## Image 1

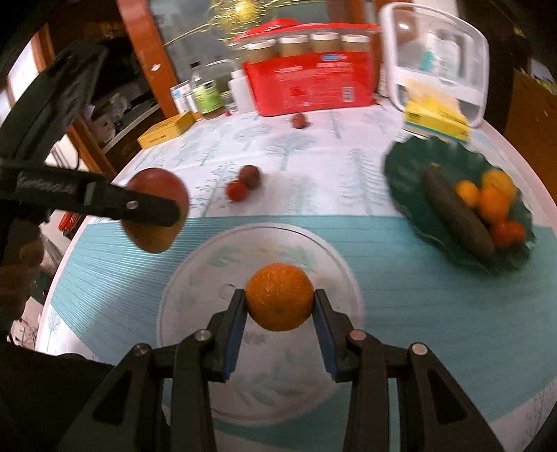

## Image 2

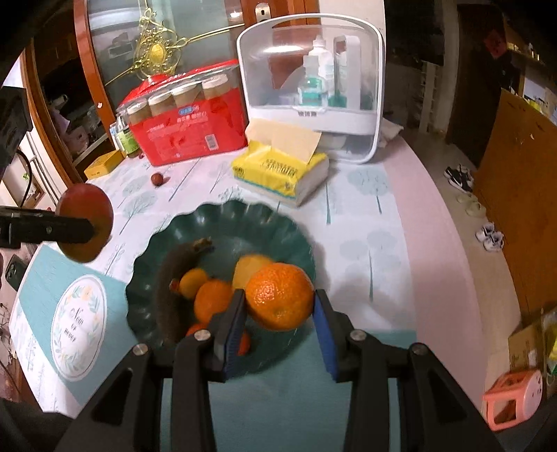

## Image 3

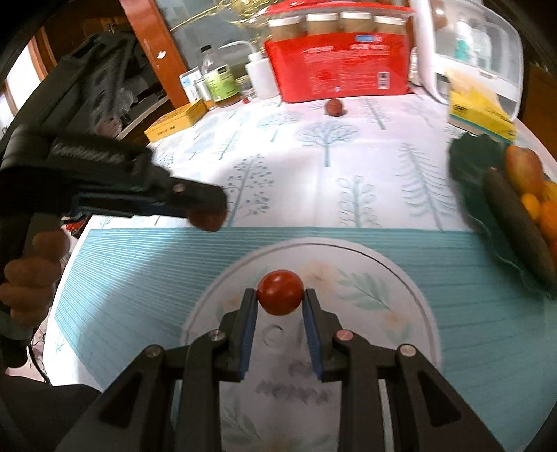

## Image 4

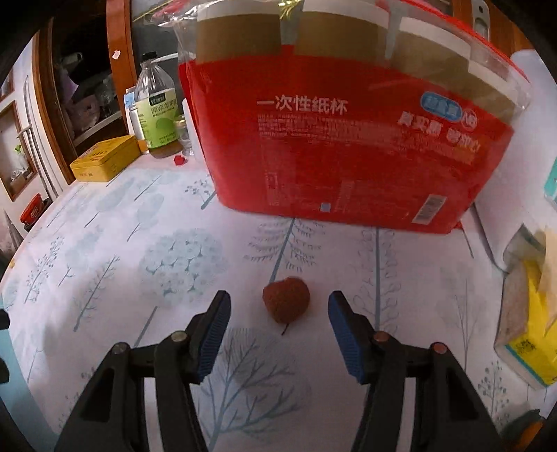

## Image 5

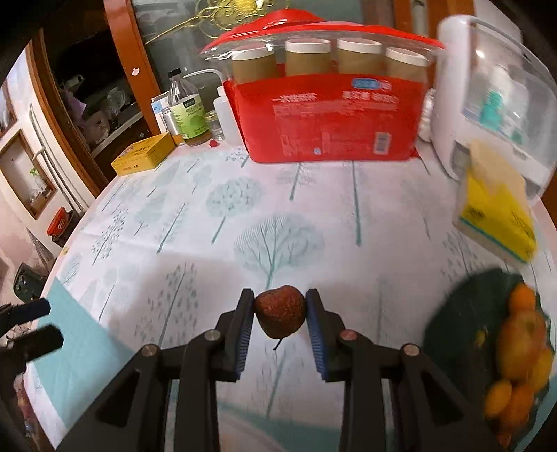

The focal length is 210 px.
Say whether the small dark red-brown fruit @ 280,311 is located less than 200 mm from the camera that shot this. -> Yes.
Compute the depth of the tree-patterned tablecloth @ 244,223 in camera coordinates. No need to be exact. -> Roughly 263 mm.
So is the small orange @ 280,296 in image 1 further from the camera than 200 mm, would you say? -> No.
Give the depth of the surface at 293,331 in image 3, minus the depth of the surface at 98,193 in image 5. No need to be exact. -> -737 mm.
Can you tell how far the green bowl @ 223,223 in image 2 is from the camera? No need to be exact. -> Roughly 296 mm.
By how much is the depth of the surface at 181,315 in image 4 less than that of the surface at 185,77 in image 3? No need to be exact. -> 327 mm.
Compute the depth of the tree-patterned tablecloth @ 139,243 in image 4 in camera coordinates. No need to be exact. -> Roughly 188 mm.
